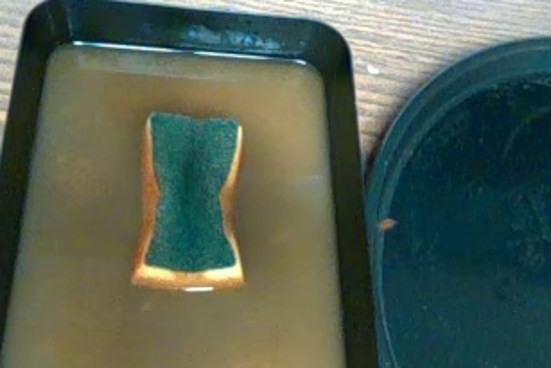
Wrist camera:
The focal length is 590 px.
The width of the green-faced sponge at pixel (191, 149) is 4.8cm.
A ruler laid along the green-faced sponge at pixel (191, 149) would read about 9.3cm.
